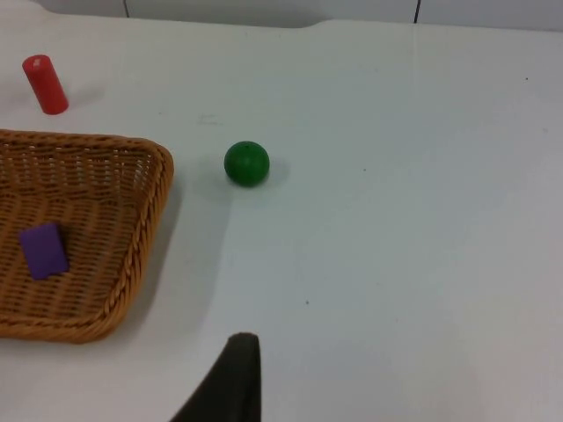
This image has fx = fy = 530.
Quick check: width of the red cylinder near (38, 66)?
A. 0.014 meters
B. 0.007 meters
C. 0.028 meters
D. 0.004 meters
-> C.
